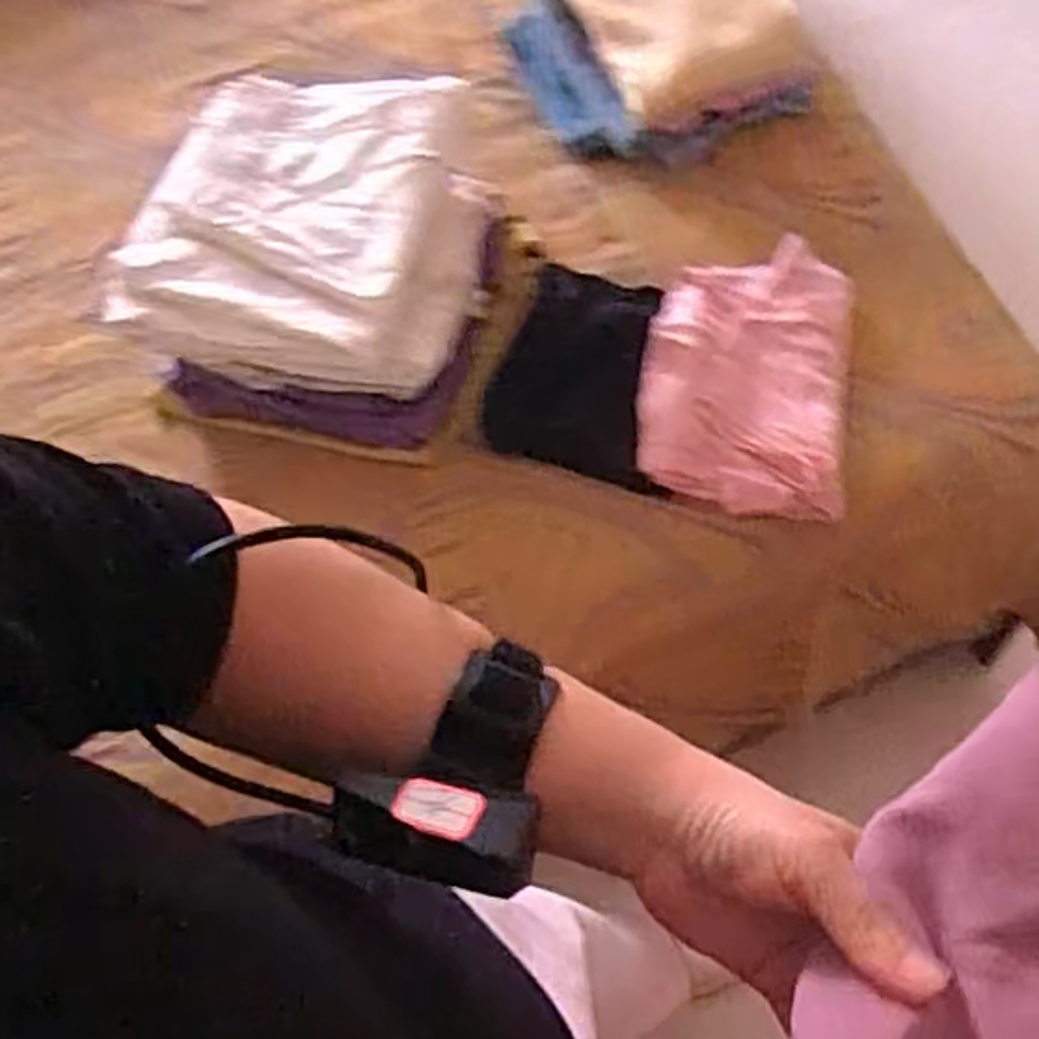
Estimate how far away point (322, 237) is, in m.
0.961
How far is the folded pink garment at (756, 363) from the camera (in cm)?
106.1
